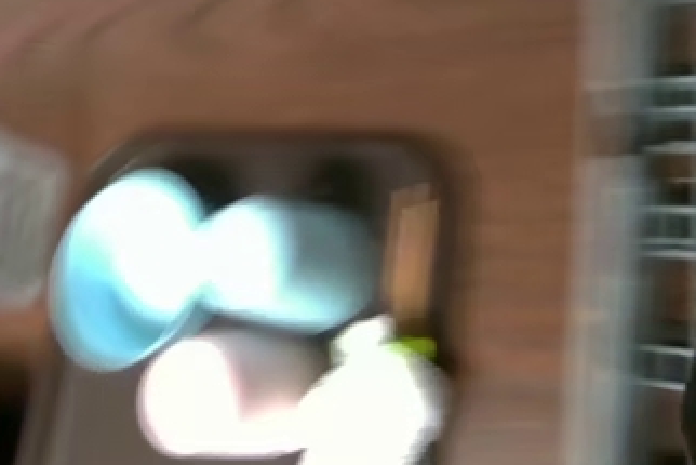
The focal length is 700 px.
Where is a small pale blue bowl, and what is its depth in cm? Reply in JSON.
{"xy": [124, 280], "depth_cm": 48.6}
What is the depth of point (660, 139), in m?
0.346
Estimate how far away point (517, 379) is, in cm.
36.9
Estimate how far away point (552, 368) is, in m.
0.361
